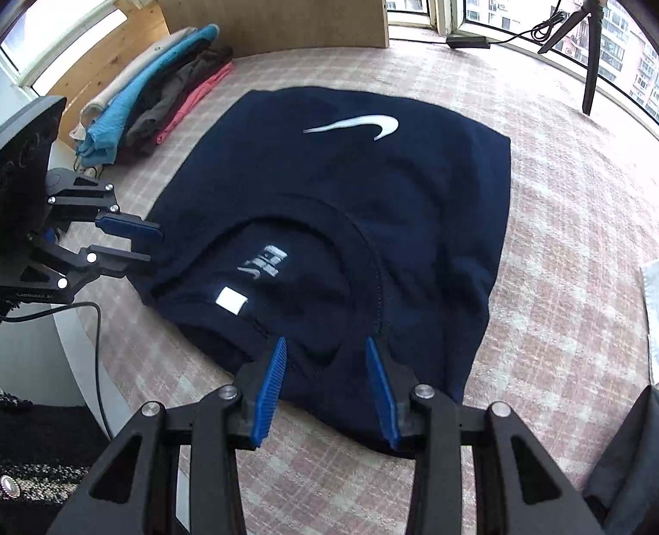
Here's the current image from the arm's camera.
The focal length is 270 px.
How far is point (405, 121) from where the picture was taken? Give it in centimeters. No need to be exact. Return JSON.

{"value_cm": 20}

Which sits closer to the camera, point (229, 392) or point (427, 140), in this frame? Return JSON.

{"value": "point (229, 392)"}

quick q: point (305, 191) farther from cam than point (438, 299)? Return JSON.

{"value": true}

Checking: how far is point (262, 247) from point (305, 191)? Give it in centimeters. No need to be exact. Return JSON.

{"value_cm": 5}

